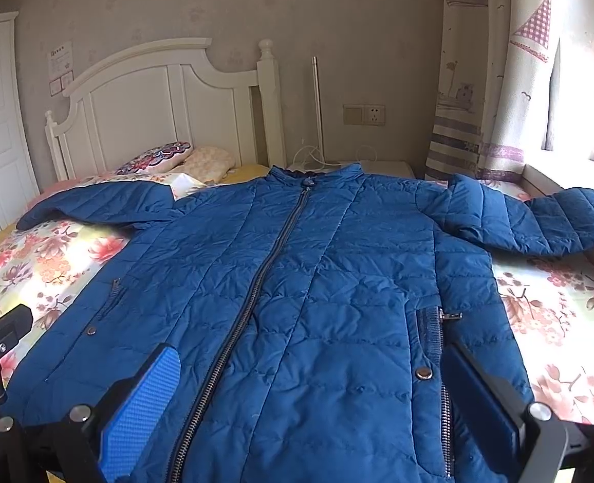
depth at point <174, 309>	30.4 cm
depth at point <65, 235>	47.6 cm
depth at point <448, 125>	89.6 cm
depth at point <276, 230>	45.7 cm
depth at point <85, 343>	27.2 cm
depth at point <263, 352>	24.6 cm
